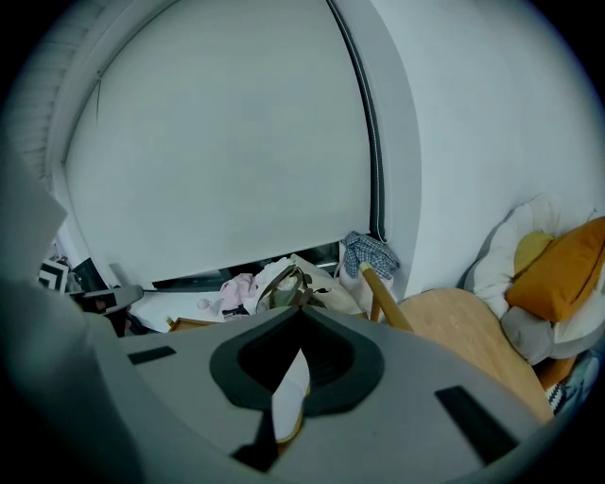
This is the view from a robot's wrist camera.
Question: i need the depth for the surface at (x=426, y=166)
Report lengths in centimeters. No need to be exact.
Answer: roughly 31 cm

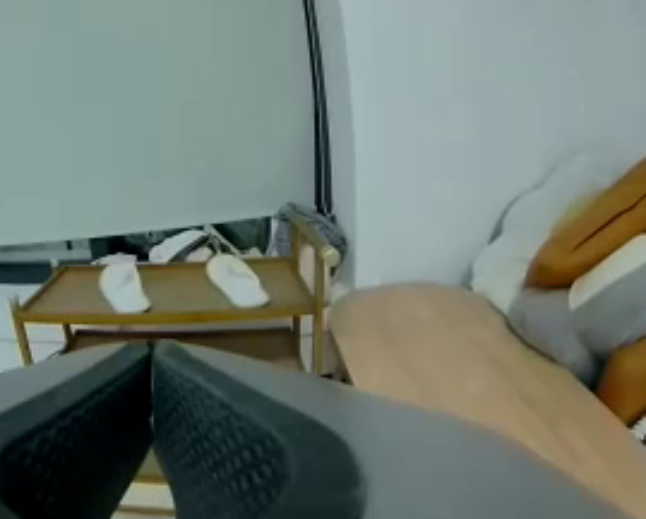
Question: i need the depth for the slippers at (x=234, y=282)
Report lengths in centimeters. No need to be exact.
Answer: roughly 81 cm

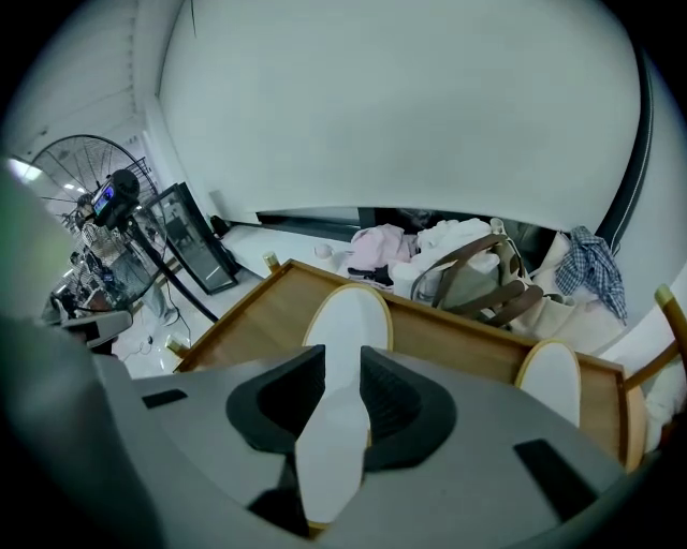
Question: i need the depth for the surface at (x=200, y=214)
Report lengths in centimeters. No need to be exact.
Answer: roughly 113 cm

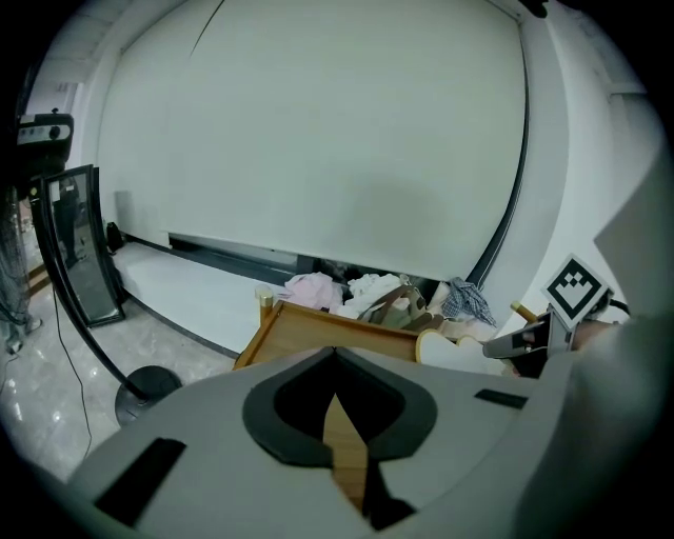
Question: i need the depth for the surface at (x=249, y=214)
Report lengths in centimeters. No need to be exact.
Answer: roughly 58 cm

